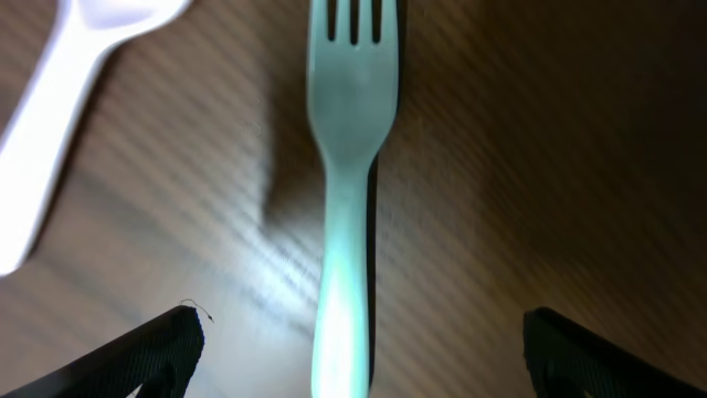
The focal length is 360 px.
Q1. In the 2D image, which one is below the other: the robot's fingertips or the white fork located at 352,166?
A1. The robot's fingertips.

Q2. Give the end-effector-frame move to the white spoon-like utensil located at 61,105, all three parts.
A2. 9.1 centimetres to the left, 5.0 centimetres up, 4.1 centimetres forward.

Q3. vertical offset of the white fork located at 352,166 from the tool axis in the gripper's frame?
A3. 3.4 centimetres up.

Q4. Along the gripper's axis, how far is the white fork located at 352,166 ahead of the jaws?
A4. 2.9 centimetres.

